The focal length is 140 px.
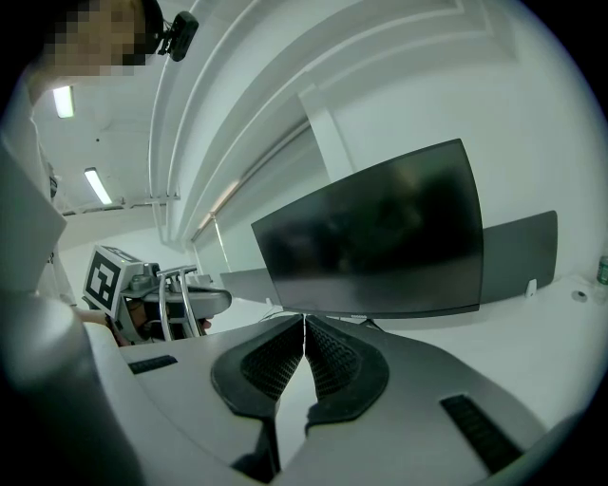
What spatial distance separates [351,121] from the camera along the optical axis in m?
0.432

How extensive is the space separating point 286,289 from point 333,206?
32.3 cm

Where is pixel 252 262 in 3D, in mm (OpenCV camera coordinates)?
(-512, 194, 1342)

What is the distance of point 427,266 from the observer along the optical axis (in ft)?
0.780

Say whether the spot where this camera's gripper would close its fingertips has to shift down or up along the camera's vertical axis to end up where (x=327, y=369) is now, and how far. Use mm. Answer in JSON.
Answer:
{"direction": "down", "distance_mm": 28}

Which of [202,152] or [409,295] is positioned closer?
[409,295]

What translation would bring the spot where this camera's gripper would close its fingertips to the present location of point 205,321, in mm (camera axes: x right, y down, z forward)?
(-133, 59, 58)

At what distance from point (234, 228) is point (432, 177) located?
157.5 cm

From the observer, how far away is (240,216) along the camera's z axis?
1302 millimetres

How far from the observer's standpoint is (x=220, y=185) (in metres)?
1.221

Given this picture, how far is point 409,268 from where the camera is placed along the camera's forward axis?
0.259 meters

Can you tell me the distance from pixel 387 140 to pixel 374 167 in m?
0.281

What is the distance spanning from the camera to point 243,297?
40.45 inches

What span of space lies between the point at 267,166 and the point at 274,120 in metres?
0.345

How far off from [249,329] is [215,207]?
193.4cm

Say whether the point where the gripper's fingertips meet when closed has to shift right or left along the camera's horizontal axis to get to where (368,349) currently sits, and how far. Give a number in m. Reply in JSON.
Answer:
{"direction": "right", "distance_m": 0.038}

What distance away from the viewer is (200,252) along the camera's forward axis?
98.65 inches

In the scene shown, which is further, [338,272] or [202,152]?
[202,152]

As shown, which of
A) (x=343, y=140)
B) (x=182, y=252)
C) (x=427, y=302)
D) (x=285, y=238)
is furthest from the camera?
(x=182, y=252)

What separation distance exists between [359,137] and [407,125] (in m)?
0.170

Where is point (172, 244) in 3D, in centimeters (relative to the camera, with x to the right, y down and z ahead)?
(-343.6, 4.9, 295.0)

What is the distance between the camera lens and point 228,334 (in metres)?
0.067

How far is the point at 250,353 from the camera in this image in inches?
2.14

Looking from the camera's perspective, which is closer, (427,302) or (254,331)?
(254,331)

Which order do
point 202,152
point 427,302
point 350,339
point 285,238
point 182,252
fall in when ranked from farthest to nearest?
1. point 182,252
2. point 202,152
3. point 285,238
4. point 427,302
5. point 350,339

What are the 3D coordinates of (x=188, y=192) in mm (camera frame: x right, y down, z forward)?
(-1374, -596, 1374)

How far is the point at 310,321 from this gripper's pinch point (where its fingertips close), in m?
0.017
